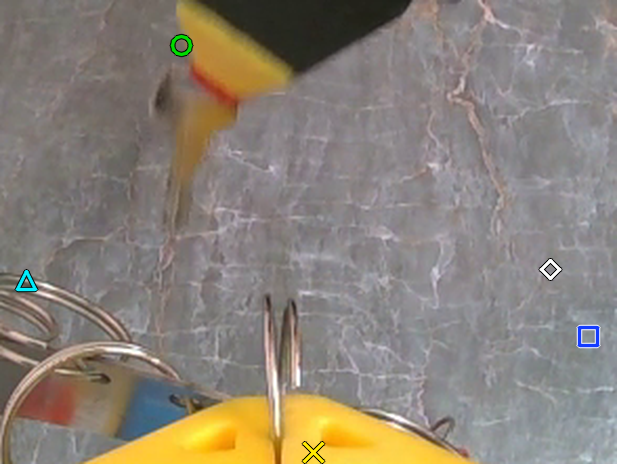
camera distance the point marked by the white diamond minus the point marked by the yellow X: 8 inches.
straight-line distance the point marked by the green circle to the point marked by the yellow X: 10 inches.
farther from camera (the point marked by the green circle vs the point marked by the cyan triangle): The point marked by the green circle.
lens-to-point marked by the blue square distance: 11 inches.
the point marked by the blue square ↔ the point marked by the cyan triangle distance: 7 inches.
